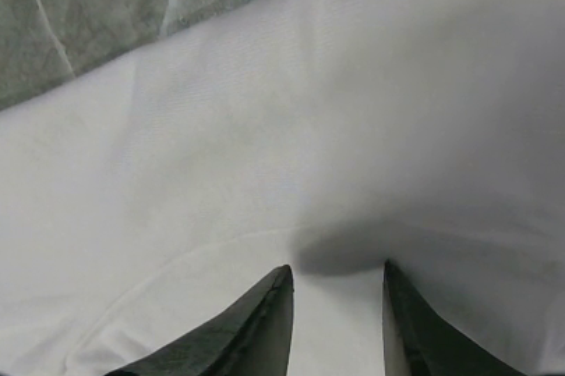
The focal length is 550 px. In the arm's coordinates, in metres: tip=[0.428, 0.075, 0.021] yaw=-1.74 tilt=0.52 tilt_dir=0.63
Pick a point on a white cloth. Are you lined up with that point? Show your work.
White cloth: pixel (516, 100)
Spot straight below the gripper: (344, 270)
Gap right in the picture ≈ 0.041 m
Gap up in the picture ≈ 0.054 m
Picture right, in the arm's axes = (cos(yaw), sin(yaw)) = (cos(-1.74), sin(-1.74)) = (-0.168, -0.986)
Picture up, in the arm's axes = (-sin(yaw), cos(yaw)) = (0.986, -0.168)
Move = gap right * picture right + gap up * picture up = 0.041 * (-0.168, -0.986) + 0.054 * (0.986, -0.168) = (0.046, -0.049) m
New position = tip + move = (0.428, 0.075) + (0.046, -0.049) = (0.474, 0.026) m
Length of the move = sqrt(0.046^2 + (-0.049)^2) = 0.067 m
Lined up (within 0.02 m)? 0.067 >= 0.02, so no
